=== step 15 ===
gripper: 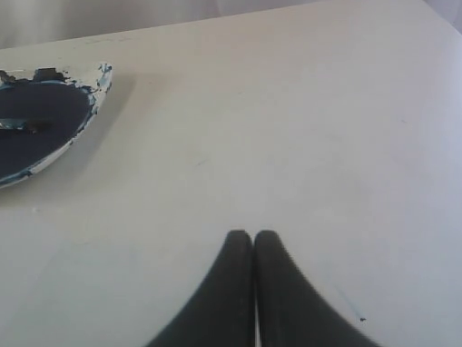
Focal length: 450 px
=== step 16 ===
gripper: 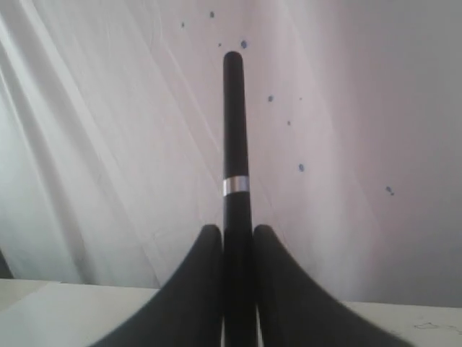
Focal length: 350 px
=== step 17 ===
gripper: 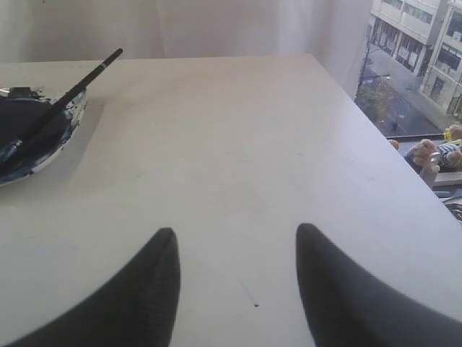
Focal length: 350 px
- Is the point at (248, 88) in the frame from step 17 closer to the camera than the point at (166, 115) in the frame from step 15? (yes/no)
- no
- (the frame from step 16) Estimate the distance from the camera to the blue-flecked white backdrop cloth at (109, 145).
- about 79.7 cm
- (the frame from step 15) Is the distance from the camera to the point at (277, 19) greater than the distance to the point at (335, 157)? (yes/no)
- yes
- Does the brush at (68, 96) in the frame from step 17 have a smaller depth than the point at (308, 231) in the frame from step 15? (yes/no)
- no
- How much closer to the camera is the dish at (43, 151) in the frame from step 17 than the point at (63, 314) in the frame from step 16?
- 31.0 cm
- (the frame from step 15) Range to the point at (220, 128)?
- about 45.2 cm
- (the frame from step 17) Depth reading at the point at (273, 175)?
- about 40.4 cm
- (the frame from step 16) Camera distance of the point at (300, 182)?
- about 50.4 cm
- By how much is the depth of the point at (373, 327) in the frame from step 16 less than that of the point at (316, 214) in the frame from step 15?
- 27.7 cm
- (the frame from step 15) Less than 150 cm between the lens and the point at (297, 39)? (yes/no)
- yes
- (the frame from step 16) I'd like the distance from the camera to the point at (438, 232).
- about 40.2 cm
